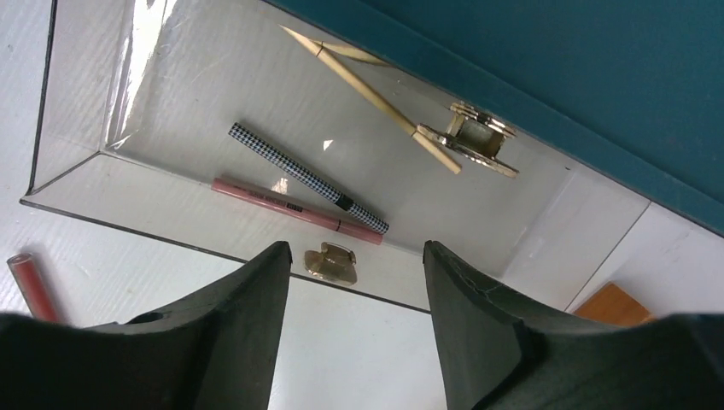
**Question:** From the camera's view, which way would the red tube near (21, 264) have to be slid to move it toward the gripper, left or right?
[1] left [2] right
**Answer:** 2

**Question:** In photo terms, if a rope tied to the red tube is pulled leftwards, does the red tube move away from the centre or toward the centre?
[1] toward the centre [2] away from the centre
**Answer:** 2

